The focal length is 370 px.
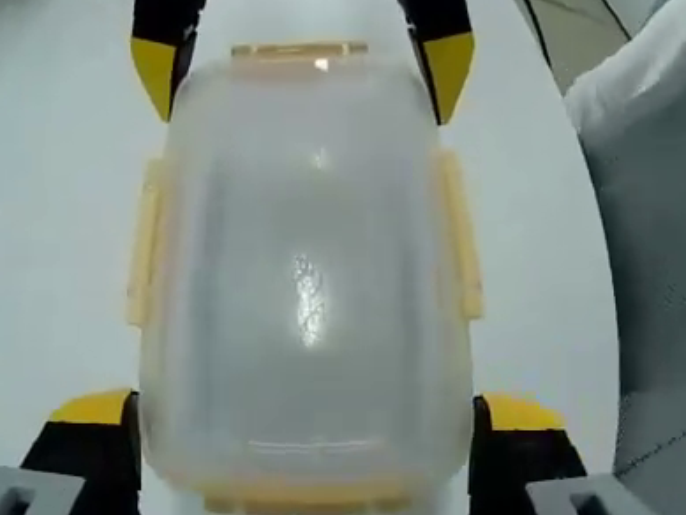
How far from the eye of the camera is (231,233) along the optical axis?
0.118m

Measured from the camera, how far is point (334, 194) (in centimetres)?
12.2

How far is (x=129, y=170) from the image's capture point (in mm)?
207

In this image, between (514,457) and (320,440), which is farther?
(320,440)

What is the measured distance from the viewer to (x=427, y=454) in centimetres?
9.6

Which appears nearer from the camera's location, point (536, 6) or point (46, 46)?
point (46, 46)

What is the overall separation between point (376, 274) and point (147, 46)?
4.76 inches

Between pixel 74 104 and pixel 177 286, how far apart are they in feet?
0.764

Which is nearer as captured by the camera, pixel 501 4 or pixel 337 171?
pixel 337 171

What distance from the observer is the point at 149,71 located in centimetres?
12.1

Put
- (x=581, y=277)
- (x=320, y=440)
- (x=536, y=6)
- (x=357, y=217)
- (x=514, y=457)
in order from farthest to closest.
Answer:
(x=536, y=6) > (x=581, y=277) > (x=357, y=217) > (x=320, y=440) > (x=514, y=457)

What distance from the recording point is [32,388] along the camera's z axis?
16.2 centimetres

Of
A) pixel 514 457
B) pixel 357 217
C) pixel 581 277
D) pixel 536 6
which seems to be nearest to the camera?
pixel 514 457

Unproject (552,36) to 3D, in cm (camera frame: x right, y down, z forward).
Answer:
(101.8, -99.3, 131.7)

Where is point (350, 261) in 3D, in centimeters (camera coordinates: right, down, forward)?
(0.2, 0.1, 11.4)

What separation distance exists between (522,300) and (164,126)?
24.9cm

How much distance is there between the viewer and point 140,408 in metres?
0.098

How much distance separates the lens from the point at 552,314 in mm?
193

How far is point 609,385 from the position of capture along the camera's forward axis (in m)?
0.180

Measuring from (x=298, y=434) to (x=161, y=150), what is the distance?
19.5 cm

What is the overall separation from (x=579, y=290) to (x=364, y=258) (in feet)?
0.539

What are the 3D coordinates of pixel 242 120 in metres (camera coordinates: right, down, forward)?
(-0.038, -0.052, 0.132)

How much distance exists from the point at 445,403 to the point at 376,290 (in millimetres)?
41
